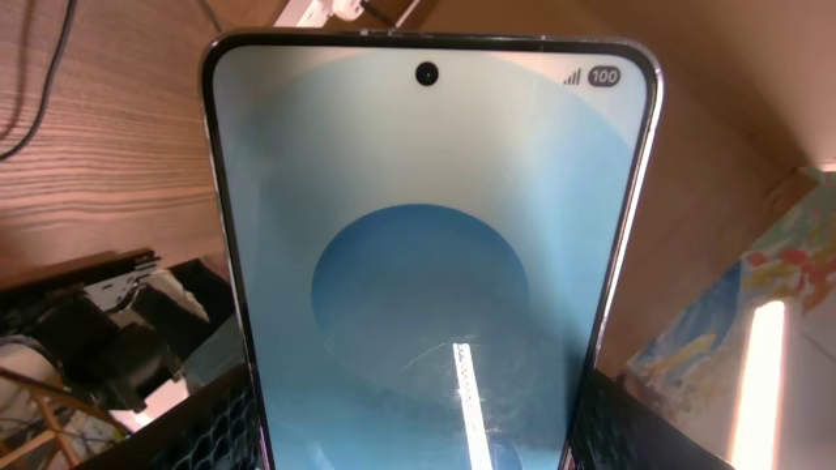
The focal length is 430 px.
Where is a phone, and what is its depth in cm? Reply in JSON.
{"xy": [431, 156], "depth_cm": 7.2}
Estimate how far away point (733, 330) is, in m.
2.08
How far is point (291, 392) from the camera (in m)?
0.09
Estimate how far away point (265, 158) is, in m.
0.07
